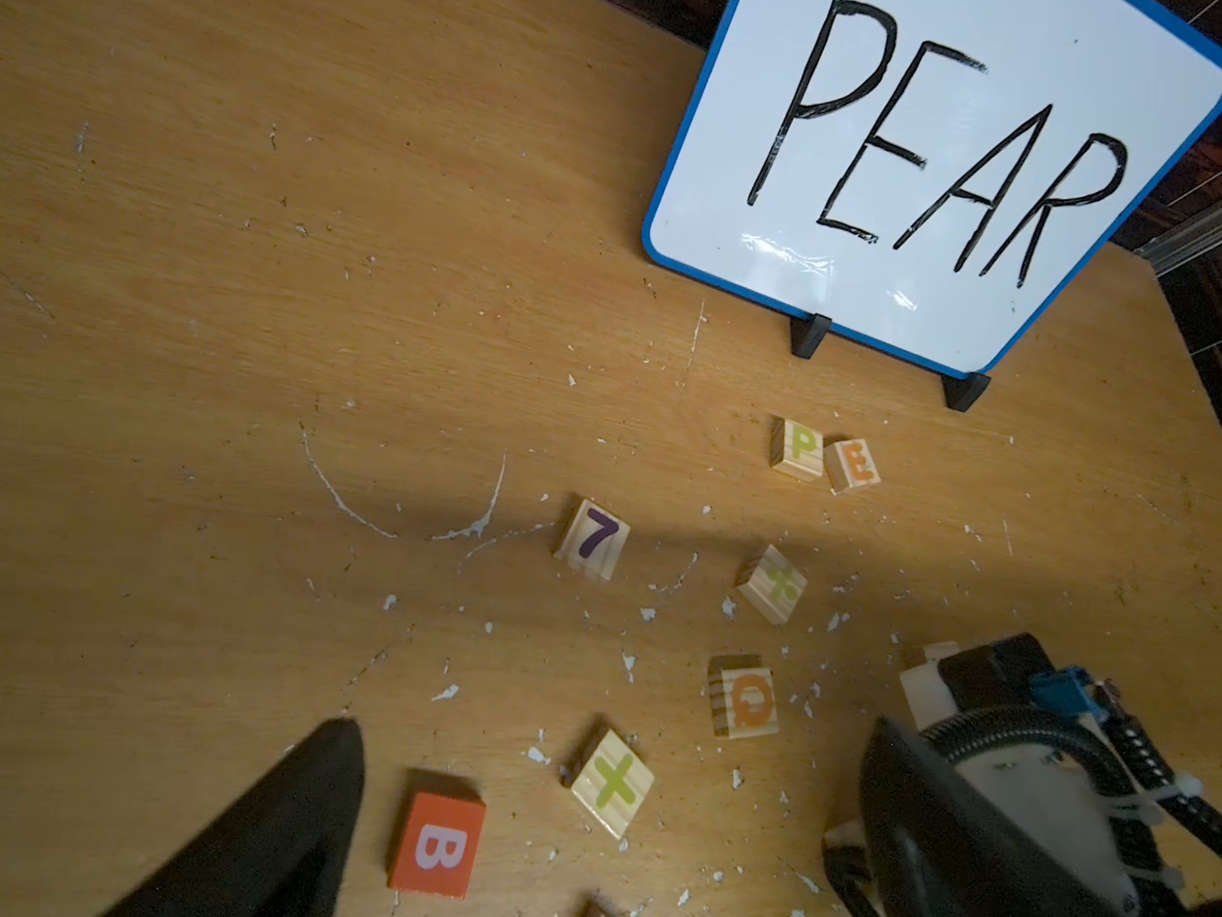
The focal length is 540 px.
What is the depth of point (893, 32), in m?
0.29
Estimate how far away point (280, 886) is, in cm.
7.7
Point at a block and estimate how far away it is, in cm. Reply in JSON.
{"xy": [433, 865], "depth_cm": 20.6}
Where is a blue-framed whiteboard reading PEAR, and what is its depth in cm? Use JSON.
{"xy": [942, 111], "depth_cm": 31.8}
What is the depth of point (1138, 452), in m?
0.52
